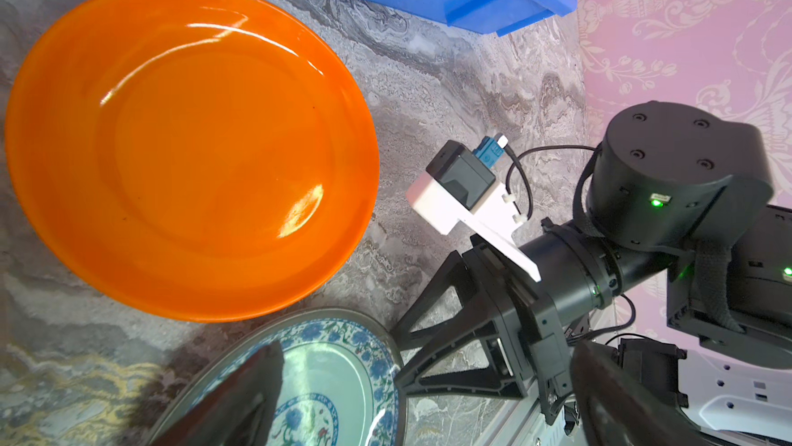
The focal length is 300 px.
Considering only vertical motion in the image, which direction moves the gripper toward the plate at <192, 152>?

up

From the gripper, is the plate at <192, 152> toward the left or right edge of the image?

left

